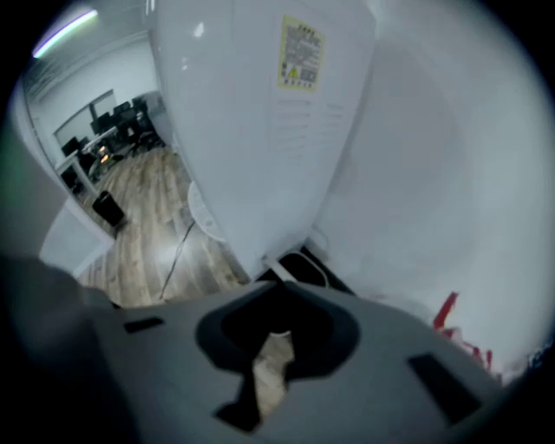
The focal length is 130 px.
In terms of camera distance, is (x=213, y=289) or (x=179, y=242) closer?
(x=213, y=289)

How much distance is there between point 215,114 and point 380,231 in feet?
1.263

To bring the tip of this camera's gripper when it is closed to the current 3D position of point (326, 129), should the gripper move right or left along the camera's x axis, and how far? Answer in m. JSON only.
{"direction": "right", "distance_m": 0.075}

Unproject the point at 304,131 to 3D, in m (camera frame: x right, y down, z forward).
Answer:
(0.031, -0.108, 0.141)

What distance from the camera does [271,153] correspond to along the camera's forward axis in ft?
0.444

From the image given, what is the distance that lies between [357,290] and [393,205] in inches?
16.43

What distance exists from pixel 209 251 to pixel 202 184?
69.4 centimetres

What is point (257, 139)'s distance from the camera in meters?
0.111

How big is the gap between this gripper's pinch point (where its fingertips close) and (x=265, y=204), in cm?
11.6

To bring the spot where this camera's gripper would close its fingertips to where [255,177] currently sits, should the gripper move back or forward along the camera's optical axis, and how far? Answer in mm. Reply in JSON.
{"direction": "forward", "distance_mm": 38}

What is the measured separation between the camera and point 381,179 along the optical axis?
22.5 centimetres

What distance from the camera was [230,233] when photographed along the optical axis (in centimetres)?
18.3

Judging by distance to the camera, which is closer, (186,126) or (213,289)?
(186,126)

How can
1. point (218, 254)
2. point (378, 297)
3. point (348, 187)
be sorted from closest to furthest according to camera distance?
1. point (348, 187)
2. point (378, 297)
3. point (218, 254)

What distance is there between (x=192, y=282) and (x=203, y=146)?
728mm

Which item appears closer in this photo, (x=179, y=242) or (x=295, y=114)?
(x=295, y=114)

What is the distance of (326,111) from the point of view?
13.6cm

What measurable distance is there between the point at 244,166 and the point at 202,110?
0.064m

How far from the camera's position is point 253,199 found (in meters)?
0.168

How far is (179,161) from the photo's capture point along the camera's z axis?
1331 mm

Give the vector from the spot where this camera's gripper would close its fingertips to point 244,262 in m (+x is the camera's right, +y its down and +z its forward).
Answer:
(-0.074, 0.046, 0.179)

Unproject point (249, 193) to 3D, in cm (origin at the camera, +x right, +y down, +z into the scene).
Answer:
(-3.7, -3.1, 15.6)

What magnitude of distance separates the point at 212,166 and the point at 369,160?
0.284 m

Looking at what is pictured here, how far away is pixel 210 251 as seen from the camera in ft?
2.232

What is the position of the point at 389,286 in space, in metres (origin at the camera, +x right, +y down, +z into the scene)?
(0.355, 0.218, 0.317)

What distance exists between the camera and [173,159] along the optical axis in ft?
4.524

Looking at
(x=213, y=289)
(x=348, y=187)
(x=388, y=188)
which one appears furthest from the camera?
(x=213, y=289)
